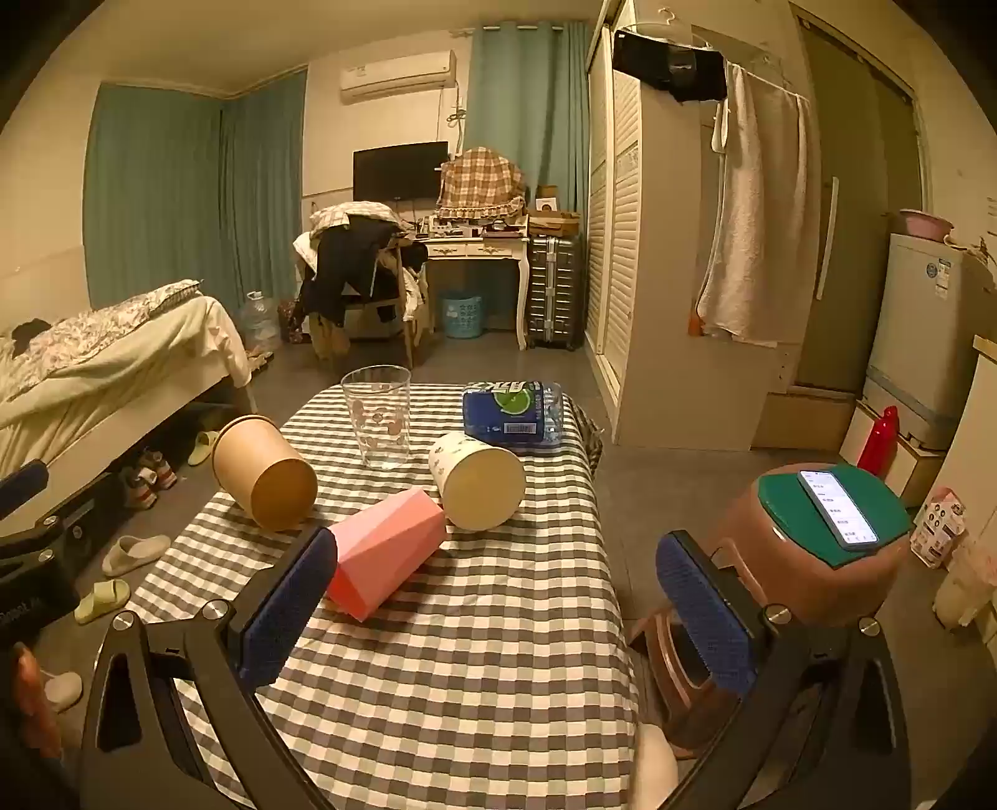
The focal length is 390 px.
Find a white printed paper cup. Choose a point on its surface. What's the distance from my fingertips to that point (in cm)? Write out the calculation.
Where the fingertips would meet: at (501, 524), depth: about 12.9 cm
White printed paper cup: at (477, 480), depth: about 28.9 cm
Forward = object depth - fingertip depth = 28.9 - 12.9 = 16.0 cm
Right of the fingertips: about -1.7 cm
Down from the fingertips: about 1.1 cm
Straight-line distance = sqrt(forward^2 + right^2 + down^2) = sqrt(16.0^2 + (-1.7)^2 + 1.1^2) = 16.1 cm
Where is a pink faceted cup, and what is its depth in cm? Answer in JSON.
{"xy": [387, 552], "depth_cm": 23.5}
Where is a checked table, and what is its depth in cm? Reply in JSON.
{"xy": [486, 655], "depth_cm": 20.3}
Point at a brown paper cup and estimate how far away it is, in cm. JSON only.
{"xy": [265, 471], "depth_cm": 26.2}
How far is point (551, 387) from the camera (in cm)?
41.6
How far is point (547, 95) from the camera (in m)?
1.904
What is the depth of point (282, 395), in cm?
174.8
